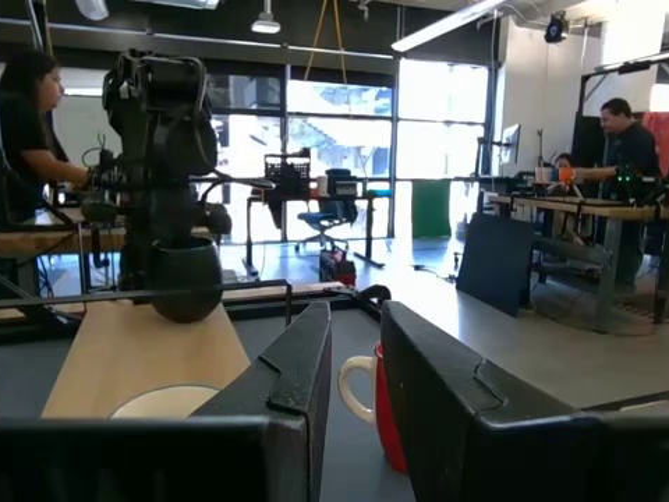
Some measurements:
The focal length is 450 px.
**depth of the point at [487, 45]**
398.4 cm.

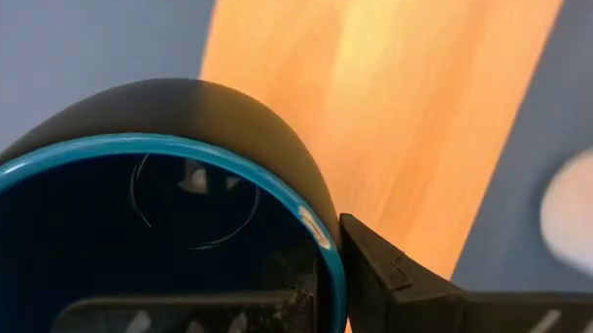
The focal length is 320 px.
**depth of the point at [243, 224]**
14.9 cm.

